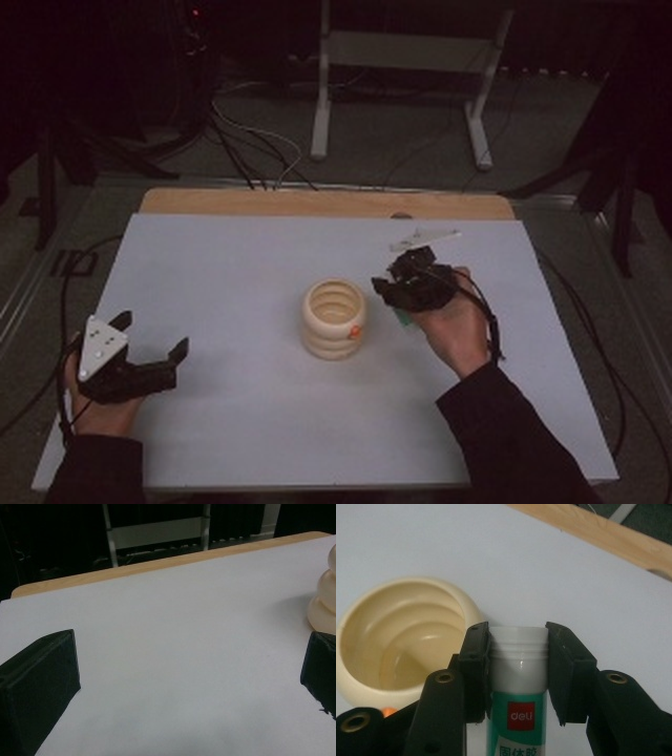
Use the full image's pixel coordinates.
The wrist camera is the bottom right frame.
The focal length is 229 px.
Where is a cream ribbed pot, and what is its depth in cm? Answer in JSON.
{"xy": [402, 640], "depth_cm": 21.7}
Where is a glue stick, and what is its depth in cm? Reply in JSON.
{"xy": [519, 682], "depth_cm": 8.9}
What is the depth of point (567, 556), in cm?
31.0
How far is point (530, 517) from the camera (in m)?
0.35
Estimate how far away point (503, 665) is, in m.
0.09
